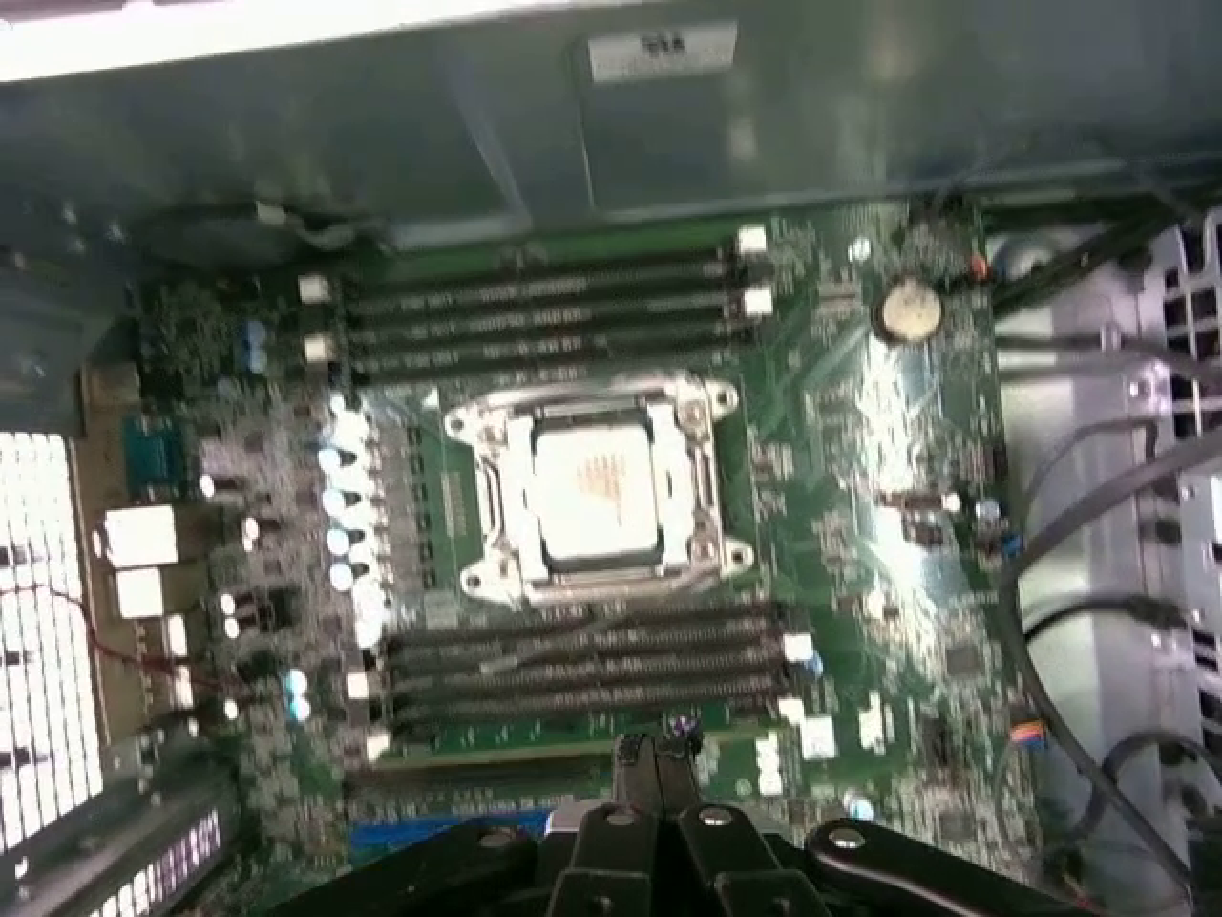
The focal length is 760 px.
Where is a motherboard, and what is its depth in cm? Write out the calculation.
Pixel: (558, 495)
Edges: (210, 593), (1010, 534)
Size in pixels = √((1010 − 210)² + (593 − 534)²) = 802 px
Real size ≈ 28.6 cm
Distance from the camera = focal length × real size / size in pixels = 760 × 28.6 / 802 = 27.1 cm
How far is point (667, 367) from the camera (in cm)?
26.5
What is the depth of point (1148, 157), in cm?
24.9
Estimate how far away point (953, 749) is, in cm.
26.6
